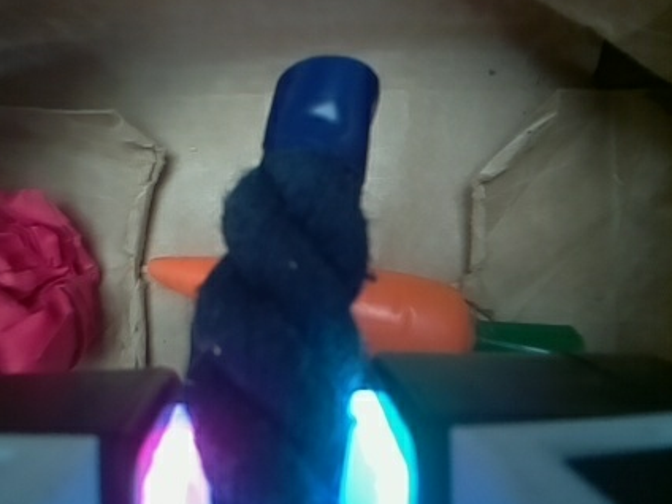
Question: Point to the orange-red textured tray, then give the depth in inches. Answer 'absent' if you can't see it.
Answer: absent

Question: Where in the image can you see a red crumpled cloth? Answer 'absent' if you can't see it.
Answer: <10, 281>

